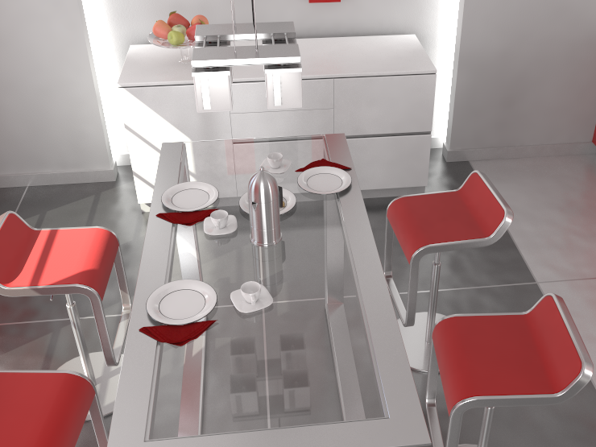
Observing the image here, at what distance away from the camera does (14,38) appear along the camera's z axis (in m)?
4.29

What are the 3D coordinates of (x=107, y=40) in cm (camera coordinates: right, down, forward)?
(-119, -115, 454)

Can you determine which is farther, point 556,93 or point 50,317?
point 556,93

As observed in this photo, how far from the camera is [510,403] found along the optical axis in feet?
7.30

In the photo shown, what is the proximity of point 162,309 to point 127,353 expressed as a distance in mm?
196

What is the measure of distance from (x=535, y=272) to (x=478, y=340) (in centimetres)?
163

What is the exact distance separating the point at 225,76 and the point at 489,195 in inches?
58.4

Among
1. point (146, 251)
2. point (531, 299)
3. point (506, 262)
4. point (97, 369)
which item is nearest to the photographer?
point (146, 251)

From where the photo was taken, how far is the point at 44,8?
420cm

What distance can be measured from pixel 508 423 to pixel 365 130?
1.93 metres

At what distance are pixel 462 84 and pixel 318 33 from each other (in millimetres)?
1006

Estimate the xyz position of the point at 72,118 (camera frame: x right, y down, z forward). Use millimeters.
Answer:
(-1417, -662, 4596)

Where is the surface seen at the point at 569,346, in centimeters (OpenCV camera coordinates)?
(88, 40, 226)

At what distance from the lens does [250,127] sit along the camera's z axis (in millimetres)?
4196

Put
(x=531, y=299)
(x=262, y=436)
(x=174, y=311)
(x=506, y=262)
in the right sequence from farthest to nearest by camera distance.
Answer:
(x=506, y=262)
(x=531, y=299)
(x=174, y=311)
(x=262, y=436)

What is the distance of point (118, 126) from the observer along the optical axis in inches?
192

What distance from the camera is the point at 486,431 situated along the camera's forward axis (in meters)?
2.58

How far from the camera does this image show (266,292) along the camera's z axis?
2.26 metres

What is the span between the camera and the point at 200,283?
2.30m

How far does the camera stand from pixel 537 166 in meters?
4.87

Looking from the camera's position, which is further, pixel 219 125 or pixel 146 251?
pixel 219 125

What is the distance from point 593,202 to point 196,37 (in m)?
3.23
